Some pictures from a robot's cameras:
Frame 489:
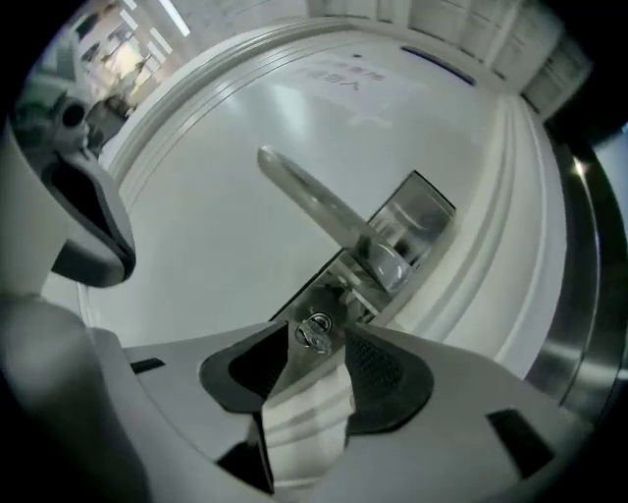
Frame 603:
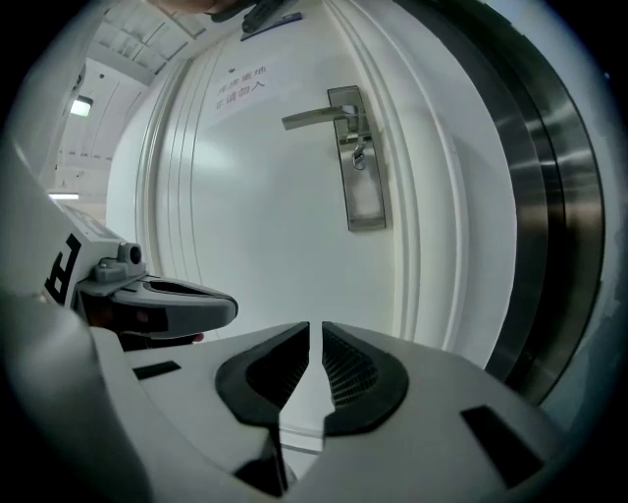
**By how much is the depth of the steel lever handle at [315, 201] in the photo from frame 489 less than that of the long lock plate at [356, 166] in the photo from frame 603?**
15.8 centimetres

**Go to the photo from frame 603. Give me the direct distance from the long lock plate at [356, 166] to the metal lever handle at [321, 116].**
10.6 centimetres

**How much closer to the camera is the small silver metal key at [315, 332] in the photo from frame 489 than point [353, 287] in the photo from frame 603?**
14.8 centimetres

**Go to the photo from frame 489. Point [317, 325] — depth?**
12.9 centimetres

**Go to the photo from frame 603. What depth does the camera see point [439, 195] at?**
18.6 centimetres

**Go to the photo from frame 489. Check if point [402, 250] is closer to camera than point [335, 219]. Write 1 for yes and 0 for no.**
0

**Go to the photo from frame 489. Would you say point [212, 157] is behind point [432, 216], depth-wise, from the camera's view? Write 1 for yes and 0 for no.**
1

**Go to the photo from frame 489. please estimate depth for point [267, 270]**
15.1 centimetres

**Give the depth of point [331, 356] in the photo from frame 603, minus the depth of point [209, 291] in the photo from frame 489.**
-6.4 centimetres

